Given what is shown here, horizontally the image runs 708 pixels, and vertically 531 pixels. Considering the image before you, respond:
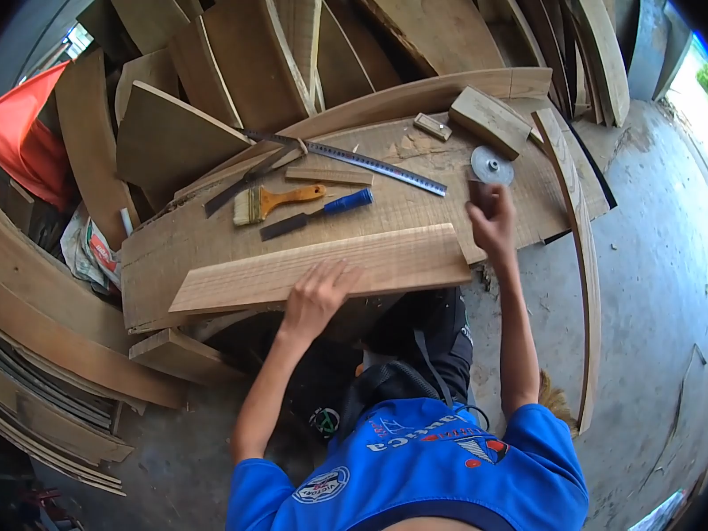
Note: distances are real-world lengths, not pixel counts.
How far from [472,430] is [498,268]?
21.2cm

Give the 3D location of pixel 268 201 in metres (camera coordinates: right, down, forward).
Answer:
(-0.163, -0.123, 0.495)

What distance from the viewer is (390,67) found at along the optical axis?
0.53m

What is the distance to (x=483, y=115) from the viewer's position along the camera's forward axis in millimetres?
447

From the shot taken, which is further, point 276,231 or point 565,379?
point 565,379

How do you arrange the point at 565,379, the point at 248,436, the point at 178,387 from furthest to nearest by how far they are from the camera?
the point at 178,387, the point at 565,379, the point at 248,436

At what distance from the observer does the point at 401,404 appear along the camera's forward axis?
0.40 metres

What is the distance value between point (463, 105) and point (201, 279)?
2.035ft

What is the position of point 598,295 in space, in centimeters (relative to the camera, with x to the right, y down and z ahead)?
(56.4, 6.5, 43.5)

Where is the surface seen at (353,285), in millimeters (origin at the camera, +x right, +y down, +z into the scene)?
(-1, 28, 384)

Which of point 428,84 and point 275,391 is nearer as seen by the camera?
point 275,391

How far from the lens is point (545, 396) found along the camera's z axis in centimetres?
55.2

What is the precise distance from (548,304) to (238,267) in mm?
824

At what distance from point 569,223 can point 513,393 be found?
14.98 inches

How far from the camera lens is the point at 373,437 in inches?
12.14

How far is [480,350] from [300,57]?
837mm

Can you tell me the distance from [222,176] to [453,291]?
0.58 meters

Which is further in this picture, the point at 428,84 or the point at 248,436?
the point at 428,84

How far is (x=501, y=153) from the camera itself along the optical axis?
46.2 centimetres

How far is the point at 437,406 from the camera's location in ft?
1.18

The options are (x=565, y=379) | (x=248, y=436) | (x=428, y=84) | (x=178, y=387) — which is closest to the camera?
(x=248, y=436)

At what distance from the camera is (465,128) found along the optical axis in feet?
1.55

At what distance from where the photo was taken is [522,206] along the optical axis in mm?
453
